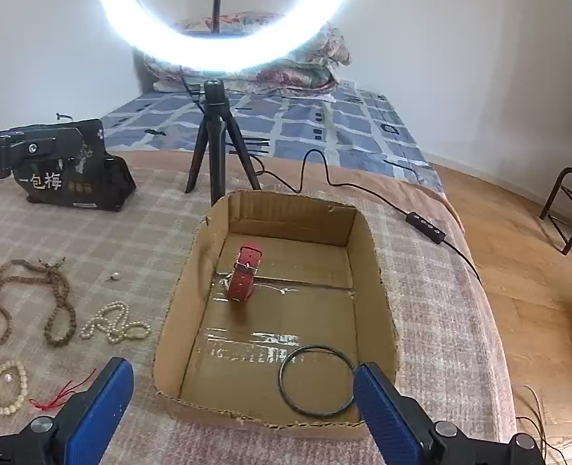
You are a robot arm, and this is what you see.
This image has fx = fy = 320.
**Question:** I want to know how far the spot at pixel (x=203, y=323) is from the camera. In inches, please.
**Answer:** 11.4 inches

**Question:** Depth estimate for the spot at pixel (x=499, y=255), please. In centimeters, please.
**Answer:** 104.0 centimeters

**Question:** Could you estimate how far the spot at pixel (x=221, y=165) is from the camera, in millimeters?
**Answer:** 382 millimeters

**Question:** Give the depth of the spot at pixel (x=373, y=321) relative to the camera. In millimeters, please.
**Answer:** 272 millimeters

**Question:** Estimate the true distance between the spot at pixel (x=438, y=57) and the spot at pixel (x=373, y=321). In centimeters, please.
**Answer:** 160.1 centimeters

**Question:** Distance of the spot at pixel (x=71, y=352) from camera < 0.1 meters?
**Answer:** no

